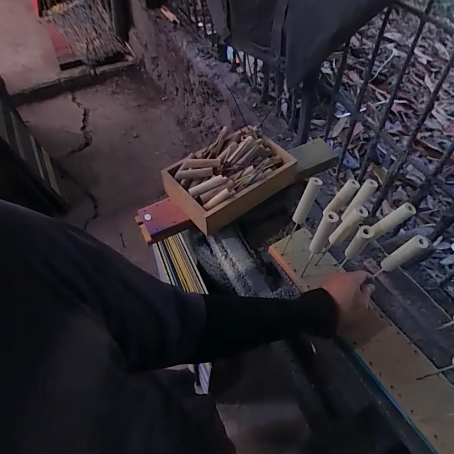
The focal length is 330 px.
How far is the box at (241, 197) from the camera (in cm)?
79.7
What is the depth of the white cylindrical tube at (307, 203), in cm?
52.8
